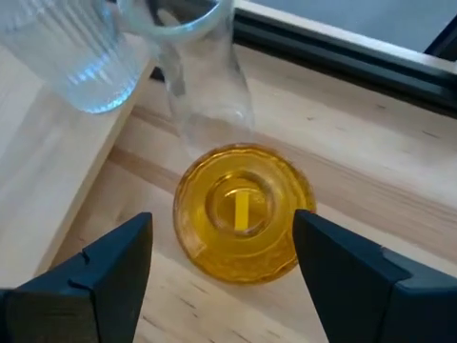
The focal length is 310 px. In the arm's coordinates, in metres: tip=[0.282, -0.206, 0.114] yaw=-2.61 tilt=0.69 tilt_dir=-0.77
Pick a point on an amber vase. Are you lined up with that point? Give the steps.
Amber vase: at (243, 210)
Spot straight below the gripper: (234, 234)
Error right in the picture ≈ 0.005 m
Error up in the picture ≈ 0.011 m
Picture right, in the arm's axes = (cos(yaw), sin(yaw)) = (cos(-2.61), sin(-2.61)) = (-0.862, -0.507)
Picture up, in the arm's axes = (-sin(yaw), cos(yaw)) = (0.507, -0.862)
Move = error right × picture right + error up × picture up = 0.005 × (-0.862, -0.507) + 0.011 × (0.507, -0.862) = (0.001, -0.012) m
Target = tip + move = (0.282, -0.206) + (0.001, -0.012) = (0.283, -0.218) m
Distance to move = √(0.001² + (-0.012)²) = 0.012 m
Lined up (within 0.02 m)? 0.012 < 0.02, so yes
